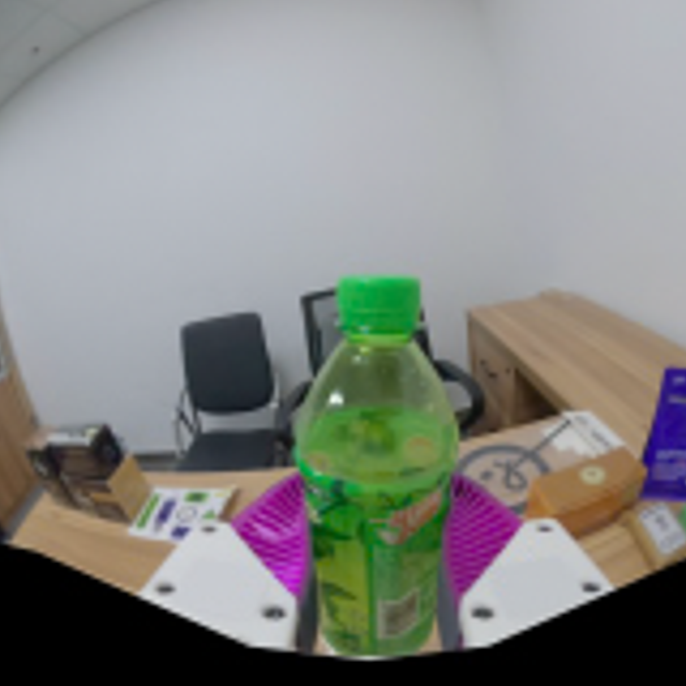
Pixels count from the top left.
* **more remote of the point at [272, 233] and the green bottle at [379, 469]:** point at [272, 233]
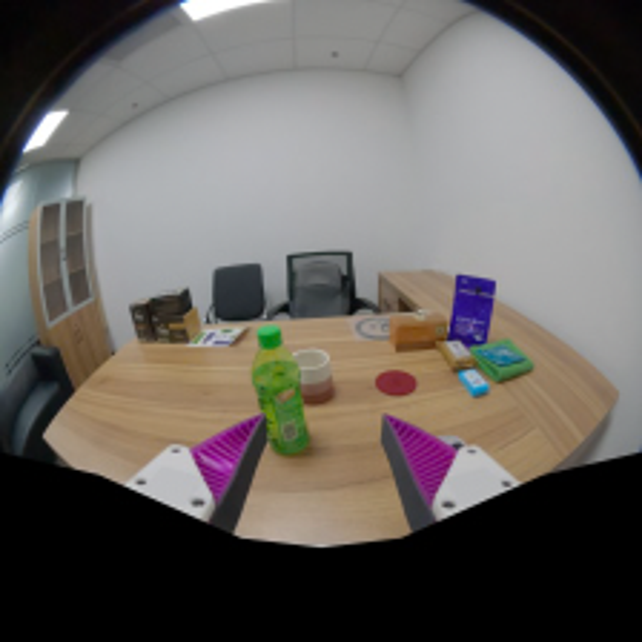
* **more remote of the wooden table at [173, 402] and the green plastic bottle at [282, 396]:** wooden table
